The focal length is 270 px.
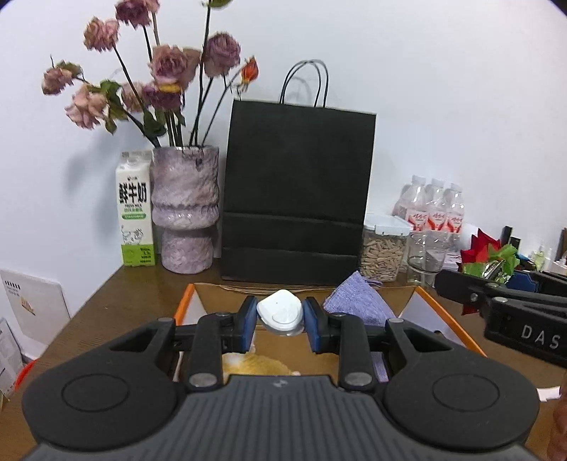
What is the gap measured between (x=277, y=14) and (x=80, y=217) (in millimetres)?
696

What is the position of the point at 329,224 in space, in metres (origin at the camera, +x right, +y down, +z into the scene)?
(0.087, -0.023, 0.472)

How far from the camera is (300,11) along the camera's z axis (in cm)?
42.4

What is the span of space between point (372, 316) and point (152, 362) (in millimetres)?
275

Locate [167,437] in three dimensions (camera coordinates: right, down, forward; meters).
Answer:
(-0.023, 0.039, 0.038)

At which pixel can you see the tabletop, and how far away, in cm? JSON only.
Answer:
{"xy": [106, 301], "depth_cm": 36.6}

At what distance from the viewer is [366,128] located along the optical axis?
1.355 feet

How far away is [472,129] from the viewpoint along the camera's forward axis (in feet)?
1.71

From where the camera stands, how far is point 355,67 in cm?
47.5

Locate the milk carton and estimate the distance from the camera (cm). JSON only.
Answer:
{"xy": [135, 216], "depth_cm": 46.6}

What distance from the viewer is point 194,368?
0.07 m

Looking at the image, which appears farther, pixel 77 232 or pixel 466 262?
pixel 77 232

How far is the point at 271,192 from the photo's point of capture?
0.45 meters

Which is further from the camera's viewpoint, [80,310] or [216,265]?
[216,265]

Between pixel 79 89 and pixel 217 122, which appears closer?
pixel 79 89

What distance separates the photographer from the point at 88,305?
0.34 m

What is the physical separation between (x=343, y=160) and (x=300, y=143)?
8.0cm

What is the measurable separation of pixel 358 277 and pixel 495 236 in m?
0.63

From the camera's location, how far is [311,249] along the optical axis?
0.48 m
